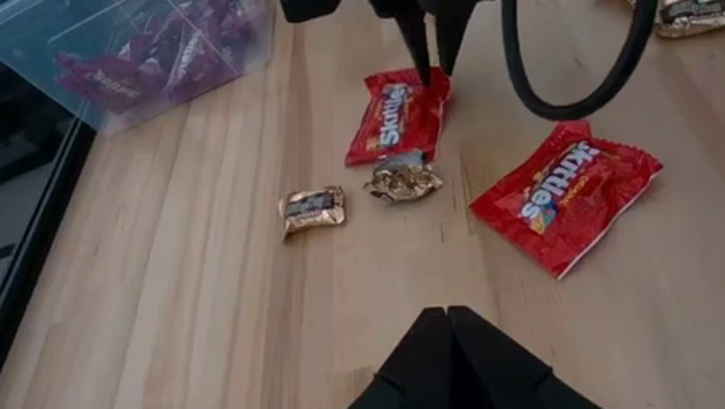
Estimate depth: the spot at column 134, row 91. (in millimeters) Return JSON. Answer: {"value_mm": 534}
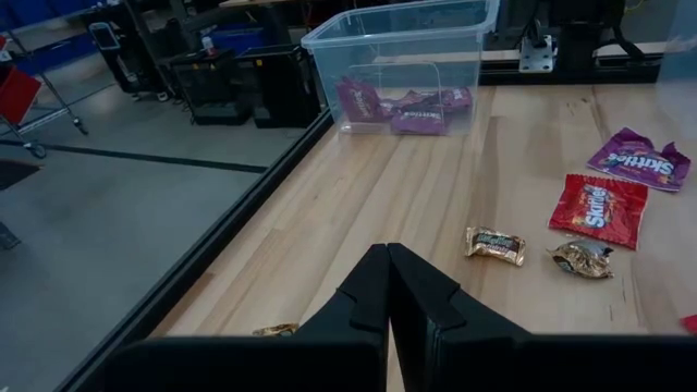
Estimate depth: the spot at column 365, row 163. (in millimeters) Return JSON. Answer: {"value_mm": 486}
